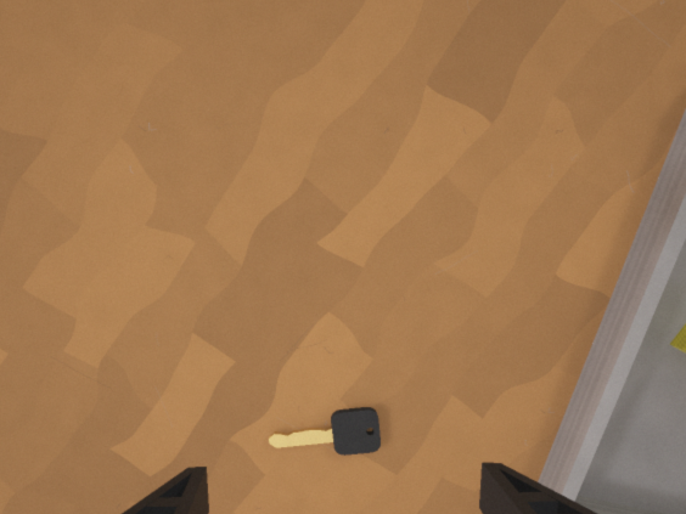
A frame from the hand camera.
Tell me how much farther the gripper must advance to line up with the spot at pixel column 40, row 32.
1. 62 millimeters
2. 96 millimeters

2.

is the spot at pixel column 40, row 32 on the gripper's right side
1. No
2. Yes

1.

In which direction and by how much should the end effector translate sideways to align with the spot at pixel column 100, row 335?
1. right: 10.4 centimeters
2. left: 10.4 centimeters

2.

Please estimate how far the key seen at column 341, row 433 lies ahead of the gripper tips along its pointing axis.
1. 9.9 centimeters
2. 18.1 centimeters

1.

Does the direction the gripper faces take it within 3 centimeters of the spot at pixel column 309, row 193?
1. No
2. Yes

1.

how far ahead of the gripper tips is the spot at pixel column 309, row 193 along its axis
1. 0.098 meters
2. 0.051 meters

1.

